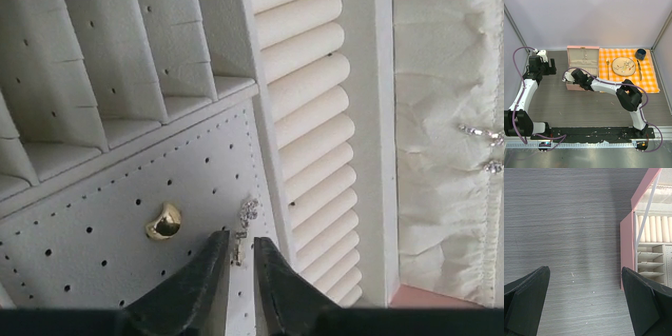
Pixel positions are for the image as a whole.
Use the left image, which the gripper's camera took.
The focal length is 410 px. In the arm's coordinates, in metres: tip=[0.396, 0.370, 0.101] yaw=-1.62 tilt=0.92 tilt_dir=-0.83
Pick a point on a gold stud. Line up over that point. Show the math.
Gold stud: at (164, 220)
Going straight down, the gripper lands at: (225, 238)
Error right in the image: about -0.029 m
Error up in the image: about 0.016 m
Image right, in the arm's axes = (cos(yaw), sin(yaw)) = (cos(-1.62), sin(-1.62)) = (-0.049, -0.999)
Image up, in the arm's axes = (-sin(yaw), cos(yaw)) = (0.999, -0.049)
Move = error right * image right + error up * image up = -0.029 * (-0.049, -0.999) + 0.016 * (0.999, -0.049) = (0.017, 0.028) m
Target = tip + move = (0.396, 0.370) + (0.017, 0.028) = (0.413, 0.398) m
Distance to move = sqrt(0.017^2 + 0.028^2) = 0.033 m
Already lined up (within 0.02 m)? 0.033 >= 0.02, so no
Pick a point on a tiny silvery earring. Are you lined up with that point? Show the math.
Tiny silvery earring: at (245, 218)
Going straight down, the gripper lands at: (225, 238)
Error right in the image: about 0.011 m
Error up in the image: about 0.006 m
Image right, in the arm's axes = (cos(yaw), sin(yaw)) = (cos(-1.62), sin(-1.62)) = (-0.049, -0.999)
Image up, in the arm's axes = (-sin(yaw), cos(yaw)) = (0.999, -0.049)
Move = error right * image right + error up * image up = 0.011 * (-0.049, -0.999) + 0.006 * (0.999, -0.049) = (0.005, -0.011) m
Target = tip + move = (0.396, 0.370) + (0.005, -0.011) = (0.401, 0.359) m
Distance to move = sqrt(0.005^2 + (-0.011)^2) = 0.012 m
Lined up (within 0.02 m)? 0.012 < 0.02, so yes
